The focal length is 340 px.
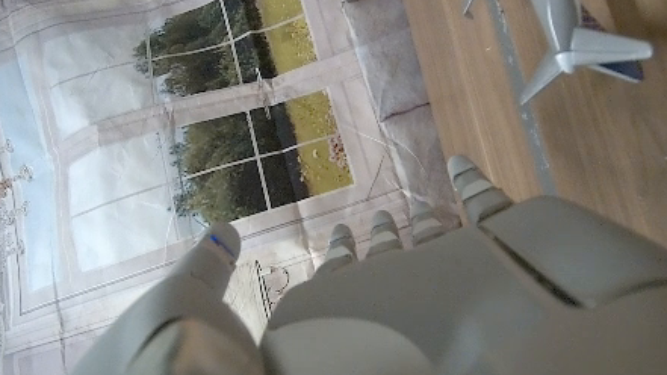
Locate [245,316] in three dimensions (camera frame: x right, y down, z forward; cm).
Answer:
(-11.9, 16.0, 46.4)

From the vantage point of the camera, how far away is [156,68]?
0.520 meters

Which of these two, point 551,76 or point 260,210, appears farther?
point 260,210

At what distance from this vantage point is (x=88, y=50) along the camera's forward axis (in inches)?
20.63

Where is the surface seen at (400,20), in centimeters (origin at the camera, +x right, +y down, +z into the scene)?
(10.4, -24.1, 51.7)

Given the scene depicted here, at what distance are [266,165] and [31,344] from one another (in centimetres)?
43.7

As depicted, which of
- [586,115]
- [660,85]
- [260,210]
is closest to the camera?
[660,85]

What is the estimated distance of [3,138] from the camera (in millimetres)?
554

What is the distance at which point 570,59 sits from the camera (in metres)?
0.125

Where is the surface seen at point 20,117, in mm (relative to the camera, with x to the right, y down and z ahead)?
(-509, -106, 542)

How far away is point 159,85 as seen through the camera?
1.677 ft

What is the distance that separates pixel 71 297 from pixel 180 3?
454mm

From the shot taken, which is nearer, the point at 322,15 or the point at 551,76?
the point at 551,76

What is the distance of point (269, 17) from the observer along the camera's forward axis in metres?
0.539

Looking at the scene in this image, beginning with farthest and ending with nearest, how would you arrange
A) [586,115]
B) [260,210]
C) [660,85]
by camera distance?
[260,210] > [586,115] > [660,85]

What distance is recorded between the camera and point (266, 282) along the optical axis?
0.468 meters

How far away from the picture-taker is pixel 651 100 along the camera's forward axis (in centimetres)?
13.4

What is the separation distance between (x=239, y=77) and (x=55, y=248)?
364mm

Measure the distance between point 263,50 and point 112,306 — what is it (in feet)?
1.347

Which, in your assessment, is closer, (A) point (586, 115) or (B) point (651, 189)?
(B) point (651, 189)

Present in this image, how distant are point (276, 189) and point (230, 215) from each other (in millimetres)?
71

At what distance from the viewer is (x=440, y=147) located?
49.9 centimetres

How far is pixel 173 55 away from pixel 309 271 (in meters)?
0.380
